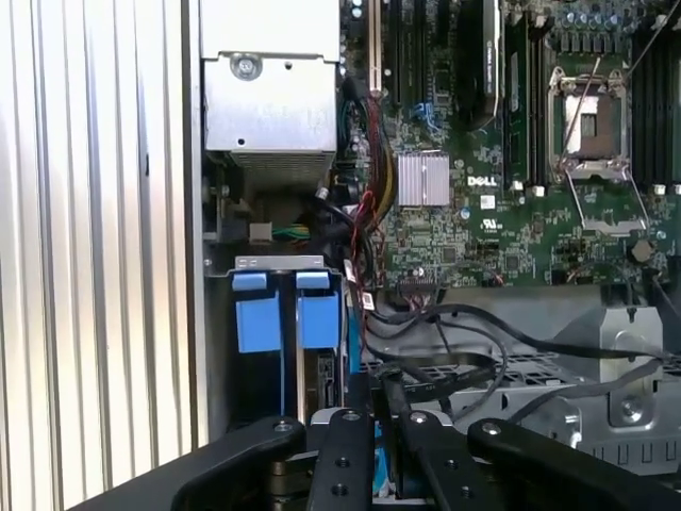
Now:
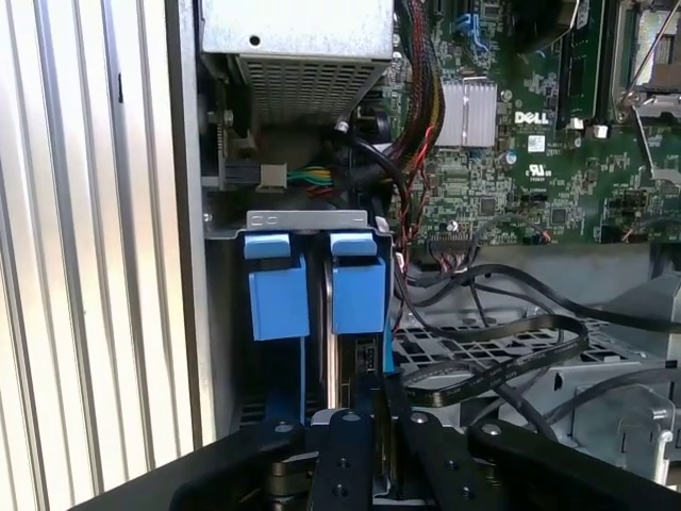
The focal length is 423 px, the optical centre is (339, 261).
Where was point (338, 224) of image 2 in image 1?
[303, 265]
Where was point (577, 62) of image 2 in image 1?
[514, 137]
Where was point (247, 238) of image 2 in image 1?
[235, 276]
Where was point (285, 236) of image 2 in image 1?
[263, 275]
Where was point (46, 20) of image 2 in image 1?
[94, 116]
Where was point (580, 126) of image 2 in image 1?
[520, 187]
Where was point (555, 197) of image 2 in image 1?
[508, 246]
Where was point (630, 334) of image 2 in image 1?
[572, 362]
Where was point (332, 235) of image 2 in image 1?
[298, 274]
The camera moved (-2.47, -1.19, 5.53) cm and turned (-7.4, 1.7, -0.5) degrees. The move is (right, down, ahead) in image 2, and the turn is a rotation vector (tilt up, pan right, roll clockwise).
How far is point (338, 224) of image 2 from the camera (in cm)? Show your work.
Same point in image 1: (303, 265)
Lens distortion: small
With the camera's turn undone = (303, 265) rotated by (7.4, -1.7, 0.5) degrees = (290, 210)
Disparity in x = 290 - 338 = -48 px
Pixels from centre = 290 - 339 = -49 px
Depth = (focal length · move right - pixels from centre · move ahead) / disparity = (423 · (-2.47) - (-49) · 5.53) / (-48) = (-1044.81 - (-270.97)) / (-48) = -773.84 / (-48) = 16.1 cm
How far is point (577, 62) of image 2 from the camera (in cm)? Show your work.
Same point in image 1: (514, 137)
Lens distortion: small
With the camera's turn undone = (514, 137) rotated by (7.4, -1.7, 0.5) degrees = (509, 78)
Disparity in x = 509 - 577 = -68 px
Pixels from centre = 509 - 339 = 170 px
Depth = (focal length · move right - pixels from centre · move ahead) / disparity = (423 · (-2.47) - 170 · 5.53) / (-68) = (-1044.81 - 940.1) / (-68) = -1984.91 / (-68) = 29.2 cm
